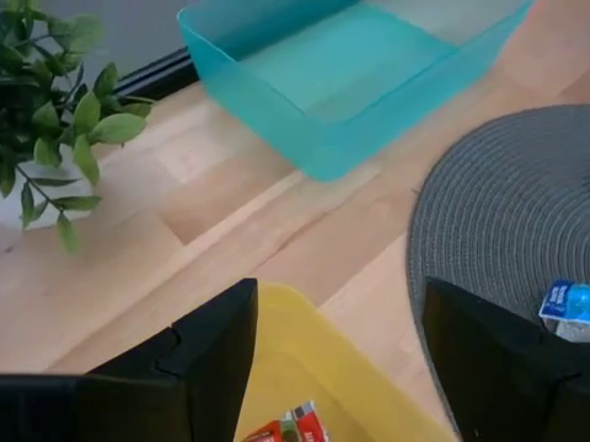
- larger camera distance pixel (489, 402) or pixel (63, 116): pixel (63, 116)
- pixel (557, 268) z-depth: 265 millimeters
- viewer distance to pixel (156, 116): 349 millimeters
